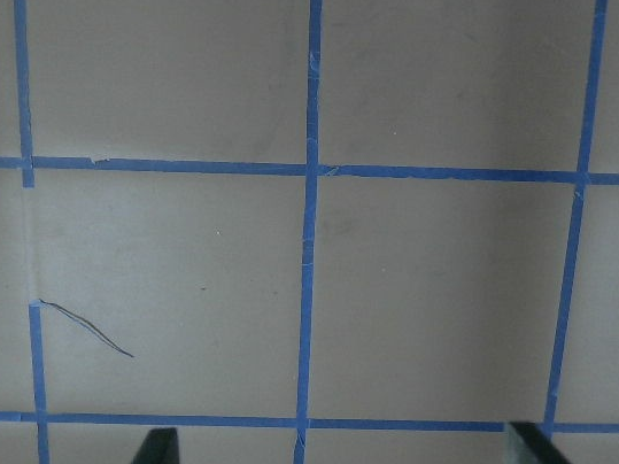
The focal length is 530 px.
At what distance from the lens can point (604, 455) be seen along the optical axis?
20.55 inches

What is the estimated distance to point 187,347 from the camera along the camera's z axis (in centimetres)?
49.0

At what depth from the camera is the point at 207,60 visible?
0.449 m

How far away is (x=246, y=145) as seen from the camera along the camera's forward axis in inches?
18.17

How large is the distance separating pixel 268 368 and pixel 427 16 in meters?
0.338

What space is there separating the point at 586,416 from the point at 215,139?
1.430 ft

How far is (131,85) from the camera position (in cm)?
45.0

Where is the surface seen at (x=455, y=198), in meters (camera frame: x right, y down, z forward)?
(0.129, -0.030, 0.475)

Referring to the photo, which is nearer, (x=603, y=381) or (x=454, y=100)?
(x=454, y=100)

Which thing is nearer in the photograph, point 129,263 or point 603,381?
point 129,263

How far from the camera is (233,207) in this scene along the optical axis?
18.51 inches

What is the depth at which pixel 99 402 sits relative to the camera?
496mm

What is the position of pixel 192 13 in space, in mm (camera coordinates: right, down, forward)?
(-97, -180, 442)

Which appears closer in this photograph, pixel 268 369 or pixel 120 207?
pixel 120 207

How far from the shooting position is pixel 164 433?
0.138 meters

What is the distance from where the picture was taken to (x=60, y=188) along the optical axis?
462mm

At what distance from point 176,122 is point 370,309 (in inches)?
9.40

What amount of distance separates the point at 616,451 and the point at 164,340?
45.0 centimetres

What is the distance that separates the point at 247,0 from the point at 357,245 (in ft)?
0.741

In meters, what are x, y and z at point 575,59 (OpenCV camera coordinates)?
(0.225, -0.146, 0.459)

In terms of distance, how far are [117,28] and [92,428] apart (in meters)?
0.364
